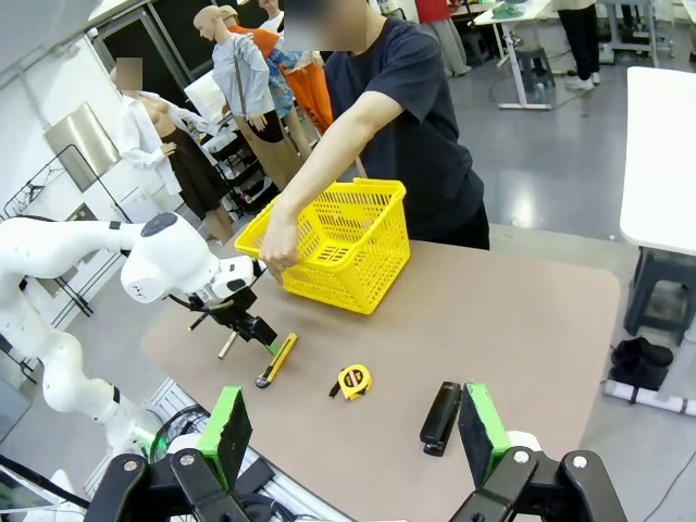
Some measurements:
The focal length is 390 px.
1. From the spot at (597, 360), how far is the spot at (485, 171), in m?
About 2.36 meters, straight-line.
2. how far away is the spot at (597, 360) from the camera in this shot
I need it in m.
Close to 0.55 meters.
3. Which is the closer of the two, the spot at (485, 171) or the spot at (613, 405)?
The spot at (613, 405) is nearer the lens.
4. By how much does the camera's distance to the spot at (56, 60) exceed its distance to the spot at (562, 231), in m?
0.78 meters more distance.
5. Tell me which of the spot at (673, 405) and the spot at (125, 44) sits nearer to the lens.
The spot at (673, 405) is closer to the camera.
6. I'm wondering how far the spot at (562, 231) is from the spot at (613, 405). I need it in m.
~1.09 meters
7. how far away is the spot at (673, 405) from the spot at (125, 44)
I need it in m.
5.15 meters
